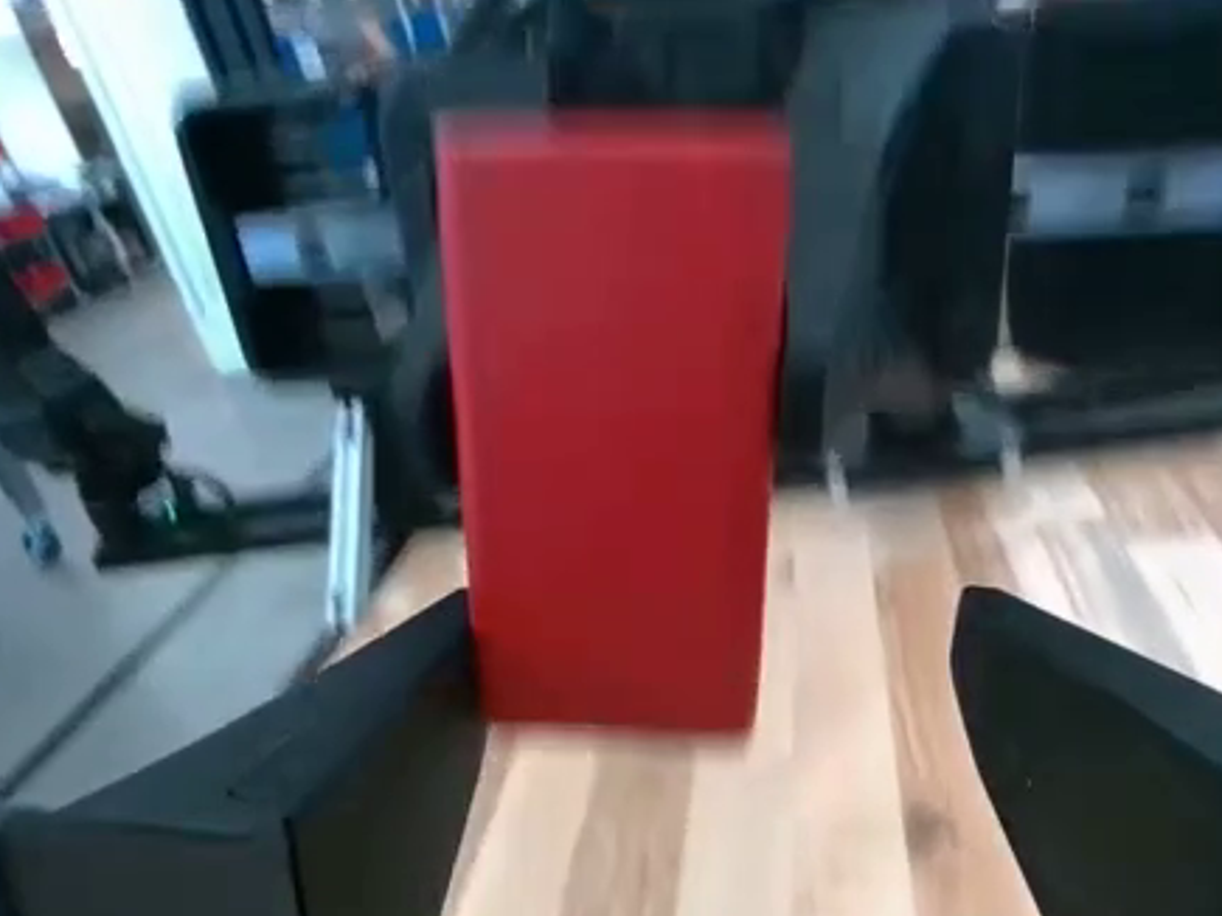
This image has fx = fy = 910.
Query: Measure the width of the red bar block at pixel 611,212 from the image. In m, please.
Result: about 0.030 meters
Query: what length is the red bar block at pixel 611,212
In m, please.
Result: about 0.060 meters
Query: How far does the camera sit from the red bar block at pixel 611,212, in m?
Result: about 0.080 meters
